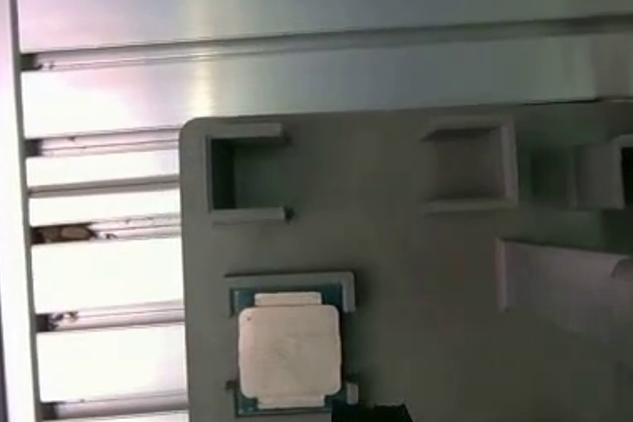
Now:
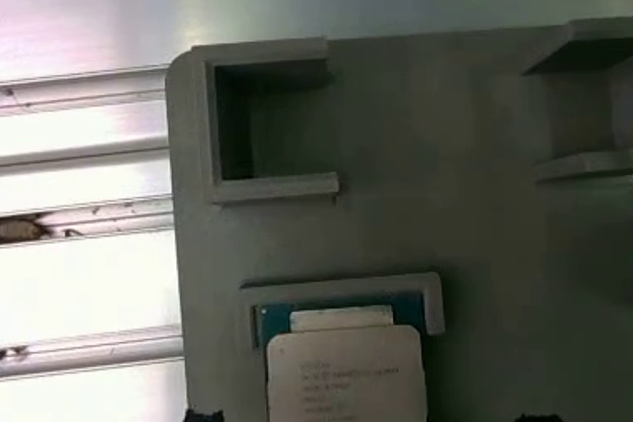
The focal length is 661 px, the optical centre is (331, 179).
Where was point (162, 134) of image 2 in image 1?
[175, 172]
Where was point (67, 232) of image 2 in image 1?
[108, 235]
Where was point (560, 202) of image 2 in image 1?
[440, 228]
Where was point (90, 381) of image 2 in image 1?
[121, 336]
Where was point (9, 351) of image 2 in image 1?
[65, 314]
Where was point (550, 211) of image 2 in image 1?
[433, 233]
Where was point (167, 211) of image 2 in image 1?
[175, 224]
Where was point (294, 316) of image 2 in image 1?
[257, 296]
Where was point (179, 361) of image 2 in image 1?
[181, 324]
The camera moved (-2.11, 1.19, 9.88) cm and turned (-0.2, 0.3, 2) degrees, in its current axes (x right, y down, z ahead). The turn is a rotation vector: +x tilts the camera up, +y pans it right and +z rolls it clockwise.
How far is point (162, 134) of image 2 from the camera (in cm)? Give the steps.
Match in image 1: (175, 172)
Lens distortion: small
Without the rotation = (175, 172) rotated by (0.2, -0.3, -2) degrees = (171, 175)
Shift in y = 175 - 134 = 41 px
Pixels from centre = 175 - 179 = -4 px
Depth = (focal length * move down - pixels from centre * move ahead) / shift = (661 * 1.19 - (-4) * 9.88) / 41 = (786.59 - (-39.52)) / 41 = 826.11 / 41 = 20.1 cm
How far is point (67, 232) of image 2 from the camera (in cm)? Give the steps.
Match in image 1: (108, 235)
Lens distortion: small
Without the rotation = (108, 235) rotated by (0.2, -0.3, -2) degrees = (106, 241)
Shift in x = 106 - 67 = 39 px
Pixels from centre = 106 - 331 = -225 px
Depth = (focal length * move right - pixels from centre * move ahead) / shift = (661 * (-2.11) - (-225) * 9.88) / 39 = (-1394.71 - (-2223)) / 39 = 828.29 / 39 = 21.2 cm
